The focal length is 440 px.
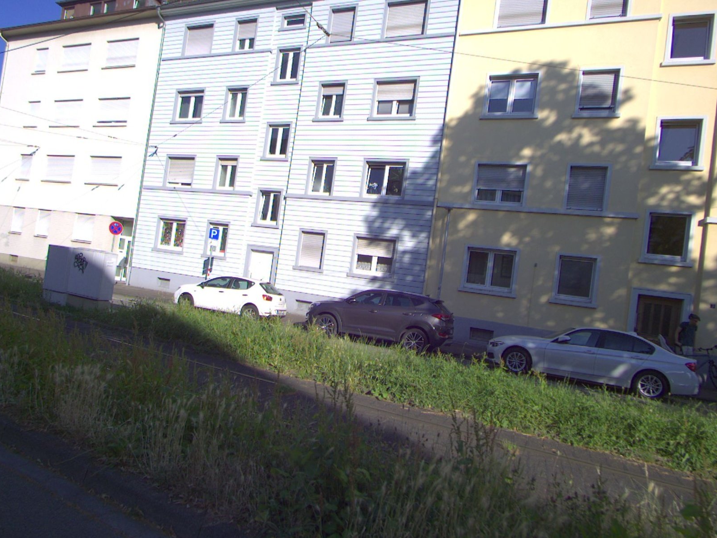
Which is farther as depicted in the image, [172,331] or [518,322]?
[518,322]

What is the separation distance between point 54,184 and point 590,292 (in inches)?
1042

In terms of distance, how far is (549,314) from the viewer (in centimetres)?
1511

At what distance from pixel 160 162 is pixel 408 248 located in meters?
13.1

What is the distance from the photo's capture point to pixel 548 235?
15.3m

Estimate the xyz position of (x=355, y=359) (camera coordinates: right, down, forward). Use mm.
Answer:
(-62, 1452, 7350)

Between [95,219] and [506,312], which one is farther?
[95,219]

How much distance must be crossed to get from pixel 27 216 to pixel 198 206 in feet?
39.8

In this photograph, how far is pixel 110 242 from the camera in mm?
22283

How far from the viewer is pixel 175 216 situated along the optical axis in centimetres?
2071

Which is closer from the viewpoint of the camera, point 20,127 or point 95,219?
point 95,219

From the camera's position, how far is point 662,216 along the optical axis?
14537 millimetres

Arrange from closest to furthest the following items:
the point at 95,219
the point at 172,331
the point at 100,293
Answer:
the point at 172,331 → the point at 100,293 → the point at 95,219

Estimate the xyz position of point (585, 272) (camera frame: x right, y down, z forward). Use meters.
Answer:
(7.51, 0.11, 15.04)

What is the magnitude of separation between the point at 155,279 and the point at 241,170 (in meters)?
6.61

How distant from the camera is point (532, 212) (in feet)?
50.8

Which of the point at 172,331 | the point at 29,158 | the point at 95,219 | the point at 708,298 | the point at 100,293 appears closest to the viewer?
the point at 172,331

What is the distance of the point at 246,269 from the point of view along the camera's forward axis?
760 inches

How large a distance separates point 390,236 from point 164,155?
480 inches

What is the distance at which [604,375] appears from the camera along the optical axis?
414 inches

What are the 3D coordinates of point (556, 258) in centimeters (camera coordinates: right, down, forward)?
(660, -34, 1516)

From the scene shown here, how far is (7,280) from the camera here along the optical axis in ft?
37.4

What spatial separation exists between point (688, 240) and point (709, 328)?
2606 mm
